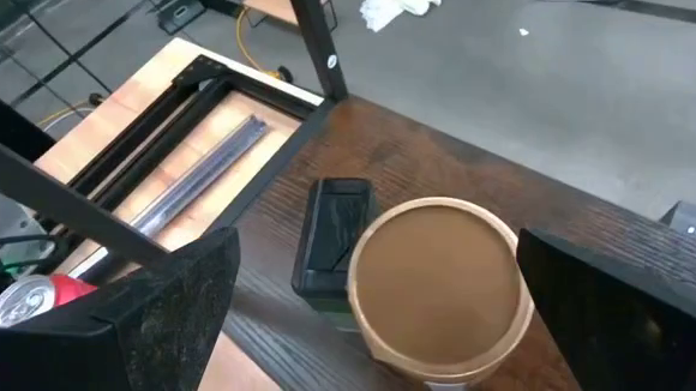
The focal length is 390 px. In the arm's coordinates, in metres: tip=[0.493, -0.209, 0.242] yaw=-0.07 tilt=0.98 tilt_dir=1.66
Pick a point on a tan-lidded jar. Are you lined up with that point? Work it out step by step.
Tan-lidded jar: at (433, 283)
Going straight down, the gripper lands at: (394, 274)
Error right in the picture ≈ 0.012 m
Error up in the picture ≈ -0.004 m
Picture right, in the arm's axes = (cos(yaw), sin(yaw)) = (cos(-0.07), sin(-0.07)) = (0.998, -0.070)
Picture up, in the arm's axes = (-sin(yaw), cos(yaw)) = (0.070, 0.998)
Move = error right × picture right + error up × picture up = 0.012 × (0.998, -0.070) + (-0.004) × (0.070, 0.998) = (0.012, -0.005) m
Target = tip + move = (0.493, -0.209) + (0.012, -0.005) = (0.505, -0.214) m
Length of the move = √(0.012² + (-0.005)²) = 0.013 m
Lined up (within 0.02 m)? 0.013 < 0.02, so yes
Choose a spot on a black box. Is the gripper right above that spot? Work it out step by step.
Black box: at (331, 234)
Going straight down, the gripper lands at: (394, 274)
Error right in the picture ≈ -0.030 m
Error up in the picture ≈ 0.032 m
Picture right, in the arm's axes = (cos(yaw), sin(yaw)) = (cos(-0.07), sin(-0.07)) = (0.998, -0.070)
Picture up, in the arm's axes = (-sin(yaw), cos(yaw)) = (0.070, 0.998)
Move = error right × picture right + error up × picture up = -0.030 × (0.998, -0.070) + 0.032 × (0.070, 0.998) = (-0.028, 0.034) m
Target = tip + move = (0.493, -0.209) + (-0.028, 0.034) = (0.465, -0.175) m
Length of the move = √((-0.028)² + 0.034²) = 0.044 m
Lined up (within 0.02 m)? 0.044 ≥ 0.02, so no
